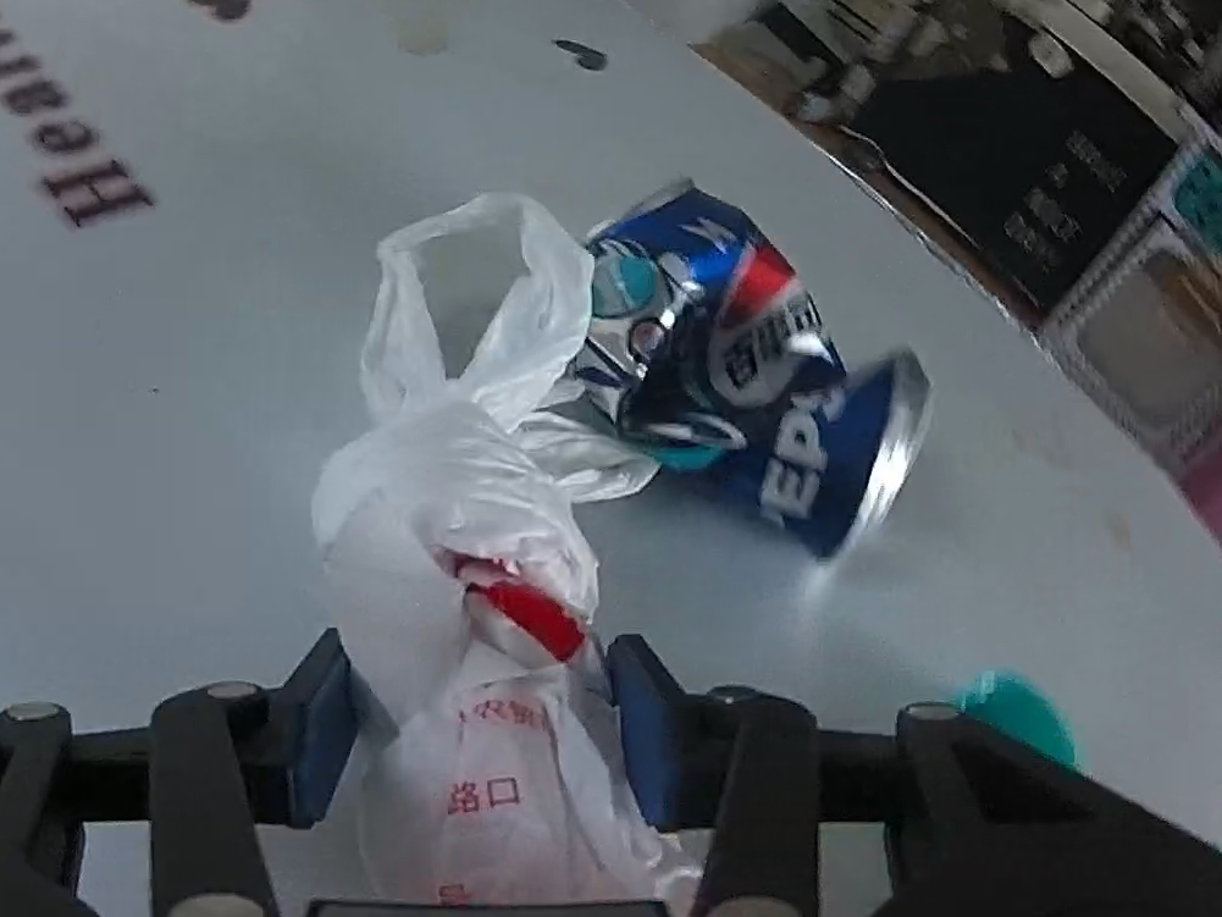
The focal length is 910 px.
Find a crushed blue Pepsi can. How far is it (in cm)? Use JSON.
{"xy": [707, 358], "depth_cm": 21.4}
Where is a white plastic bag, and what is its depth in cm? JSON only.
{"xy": [497, 793], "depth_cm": 11.4}
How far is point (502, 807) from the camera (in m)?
0.113
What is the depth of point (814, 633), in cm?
22.3
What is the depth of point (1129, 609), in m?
0.286
